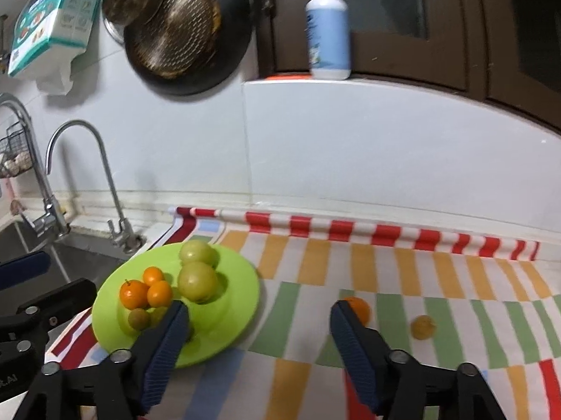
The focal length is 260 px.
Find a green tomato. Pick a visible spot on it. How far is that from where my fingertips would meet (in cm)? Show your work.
Where the fingertips would meet: at (261, 305), depth ≈ 12.9 cm
Green tomato: at (197, 279), depth ≈ 29.3 cm
Ahead = object depth - fingertip depth = 29.3 - 12.9 = 16.4 cm
Right of the fingertips ≈ -7.2 cm
Down from the fingertips ≈ 1.6 cm
Straight-line distance = √(ahead² + right² + down²) = √(16.4² + (-7.2)² + 1.6²) = 18.0 cm
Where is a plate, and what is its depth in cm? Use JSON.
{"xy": [221, 319], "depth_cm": 28.3}
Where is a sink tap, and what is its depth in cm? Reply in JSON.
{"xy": [124, 238], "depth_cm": 43.2}
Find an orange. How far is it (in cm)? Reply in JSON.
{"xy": [160, 296], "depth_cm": 28.9}
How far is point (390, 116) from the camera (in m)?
0.31
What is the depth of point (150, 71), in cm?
32.3
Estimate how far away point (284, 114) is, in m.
0.35
